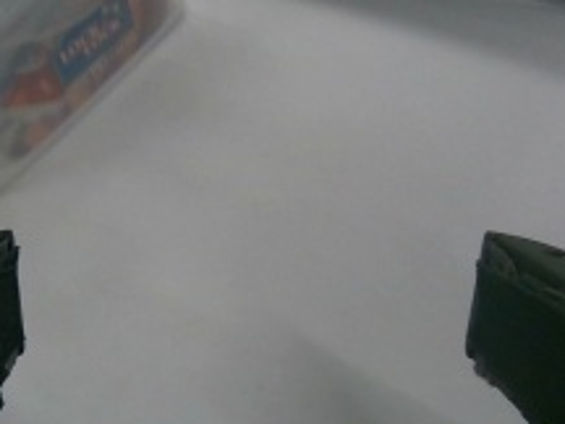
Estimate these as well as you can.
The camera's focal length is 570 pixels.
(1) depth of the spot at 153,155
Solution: 17.6 cm
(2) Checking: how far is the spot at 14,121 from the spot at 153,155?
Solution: 4.3 cm
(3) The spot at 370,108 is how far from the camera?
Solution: 18.7 cm
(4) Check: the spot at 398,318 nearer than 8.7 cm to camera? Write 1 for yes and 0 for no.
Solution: 0
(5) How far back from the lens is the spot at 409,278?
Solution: 15.4 cm
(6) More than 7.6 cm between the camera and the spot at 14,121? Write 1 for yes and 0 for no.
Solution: 1
